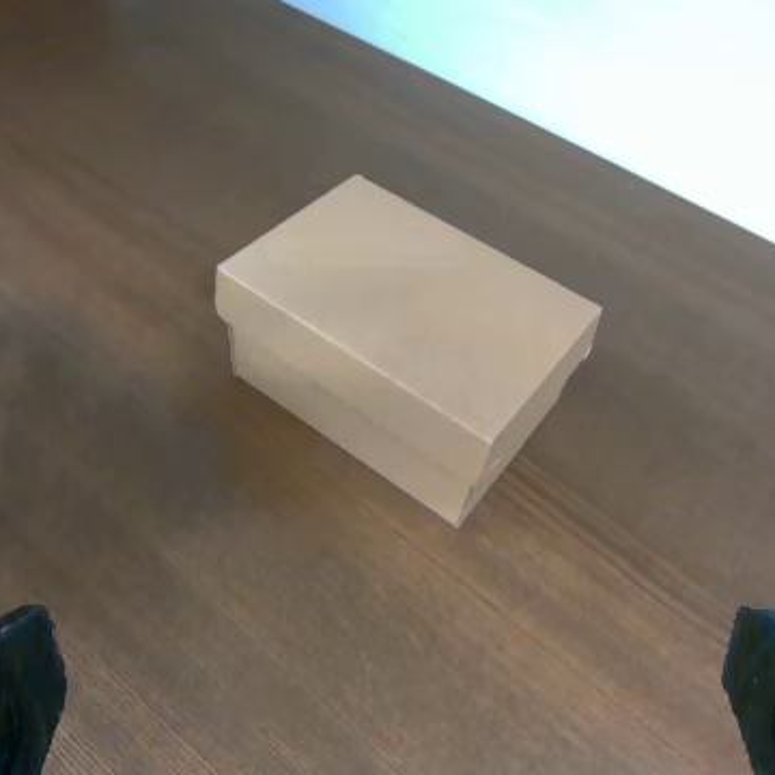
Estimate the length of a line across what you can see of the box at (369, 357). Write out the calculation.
Physical span ≈ 16.2 cm
Edge pixels: (319, 431), (458, 231)
Span in pixels = √((458 - 319)² + (431 - 231)²) = 244 px
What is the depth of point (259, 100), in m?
0.728
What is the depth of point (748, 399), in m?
0.543
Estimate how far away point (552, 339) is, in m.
0.416
